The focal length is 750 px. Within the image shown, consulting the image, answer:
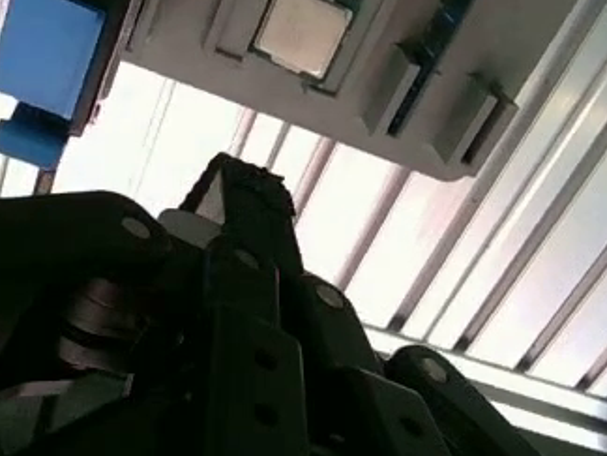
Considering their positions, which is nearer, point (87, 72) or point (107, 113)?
point (87, 72)

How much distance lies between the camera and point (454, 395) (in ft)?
0.39

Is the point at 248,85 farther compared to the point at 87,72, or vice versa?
the point at 248,85

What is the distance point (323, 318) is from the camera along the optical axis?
0.12 m

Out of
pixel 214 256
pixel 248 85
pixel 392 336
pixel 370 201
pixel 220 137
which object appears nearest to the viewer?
pixel 214 256

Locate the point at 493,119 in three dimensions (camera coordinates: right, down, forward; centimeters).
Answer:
(7.8, -4.5, 32.7)

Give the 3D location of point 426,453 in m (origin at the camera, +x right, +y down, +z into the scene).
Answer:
(0.015, 0.027, 0.093)

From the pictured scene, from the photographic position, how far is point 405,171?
1.208 feet

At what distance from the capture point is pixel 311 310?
4.83 inches

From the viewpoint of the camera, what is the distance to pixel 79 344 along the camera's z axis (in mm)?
106

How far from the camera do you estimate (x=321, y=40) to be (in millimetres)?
310

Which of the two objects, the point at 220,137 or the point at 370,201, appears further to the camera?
the point at 370,201

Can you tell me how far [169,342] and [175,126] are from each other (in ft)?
0.81

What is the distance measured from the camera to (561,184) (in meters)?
0.38

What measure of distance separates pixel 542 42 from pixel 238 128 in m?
0.14

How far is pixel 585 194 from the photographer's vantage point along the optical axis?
383 mm

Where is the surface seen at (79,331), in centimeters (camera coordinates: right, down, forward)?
(-3.3, 1.5, 10.6)

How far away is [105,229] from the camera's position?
0.10 m

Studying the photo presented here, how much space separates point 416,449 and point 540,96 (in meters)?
0.29

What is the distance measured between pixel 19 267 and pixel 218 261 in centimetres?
3.4

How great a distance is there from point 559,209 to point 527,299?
2.13 inches

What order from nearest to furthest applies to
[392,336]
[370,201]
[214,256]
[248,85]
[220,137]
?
[214,256] → [248,85] → [220,137] → [370,201] → [392,336]
